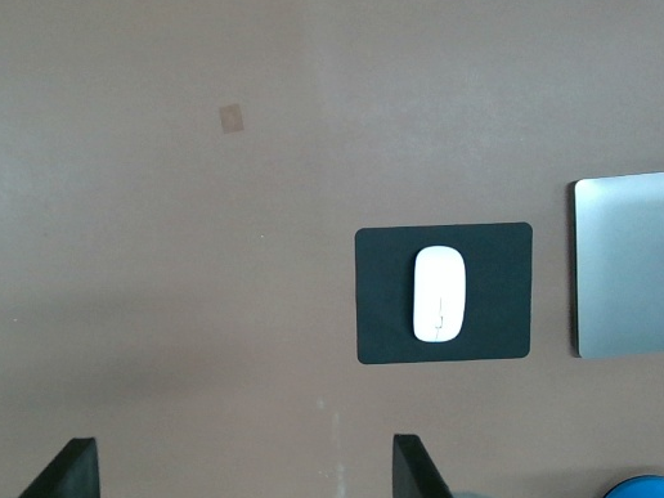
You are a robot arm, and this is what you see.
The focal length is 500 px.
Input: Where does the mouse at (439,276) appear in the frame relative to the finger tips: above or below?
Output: above
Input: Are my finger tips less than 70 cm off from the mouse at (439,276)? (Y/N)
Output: Y
